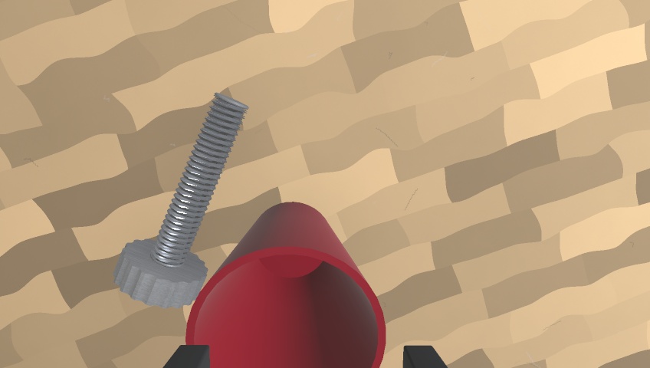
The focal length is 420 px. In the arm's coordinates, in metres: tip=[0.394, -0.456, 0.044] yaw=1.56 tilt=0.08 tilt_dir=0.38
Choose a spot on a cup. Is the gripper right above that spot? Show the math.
Cup: pixel (289, 300)
Going straight down, the gripper lands at: (302, 239)
Gap right in the picture ≈ -0.008 m
Gap up in the picture ≈ -0.029 m
Picture right, in the arm's axes = (cos(yaw), sin(yaw)) = (cos(1.56), sin(1.56)) = (0.011, 1.000)
Picture up, in the arm's axes = (-sin(yaw), cos(yaw)) = (-1.000, 0.011)
Move = gap right × picture right + gap up × picture up = -0.008 × (0.011, 1.000) + (-0.029) × (-1.000, 0.011) = (0.029, -0.008) m
New position = tip + move = (0.394, -0.456) + (0.029, -0.008) = (0.423, -0.464) m
Distance to move = √(0.029² + (-0.008)²) = 0.030 m
Lined up (within 0.02 m)? 0.030 ≥ 0.02, so no
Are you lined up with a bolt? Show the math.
Bolt: pixel (167, 258)
Going straight down, the gripper lands at: (302, 239)
Gap right in the picture ≈ -0.075 m
Gap up in the picture ≈ -0.002 m
Picture right, in the arm's axes = (cos(yaw), sin(yaw)) = (cos(1.56), sin(1.56)) = (0.011, 1.000)
Picture up, in the arm's axes = (-sin(yaw), cos(yaw)) = (-1.000, 0.011)
Move = gap right × picture right + gap up × picture up = -0.075 × (0.011, 1.000) + (-0.002) × (-1.000, 0.011) = (0.001, -0.075) m
New position = tip + move = (0.394, -0.456) + (0.001, -0.075) = (0.395, -0.531) m
Distance to move = √(0.001² + (-0.075)²) = 0.075 m
Lined up (within 0.02 m)? 0.075 ≥ 0.02, so no
